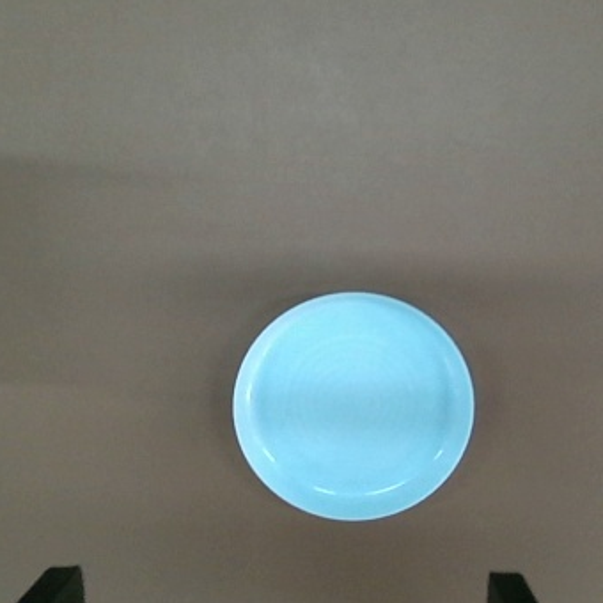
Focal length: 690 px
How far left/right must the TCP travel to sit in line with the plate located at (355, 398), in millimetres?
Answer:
Right: 28 mm.
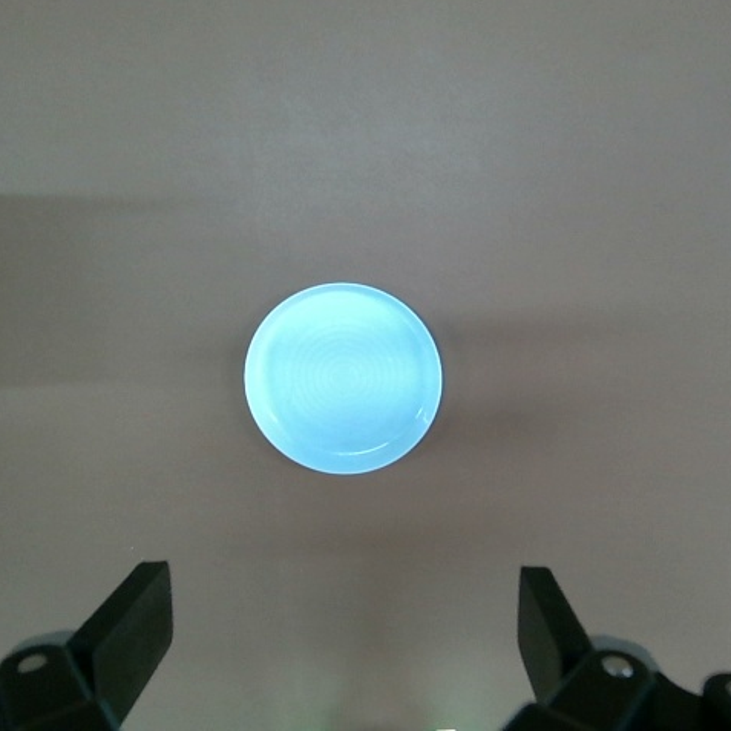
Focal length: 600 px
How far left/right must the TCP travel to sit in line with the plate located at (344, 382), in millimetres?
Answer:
Left: 29 mm.
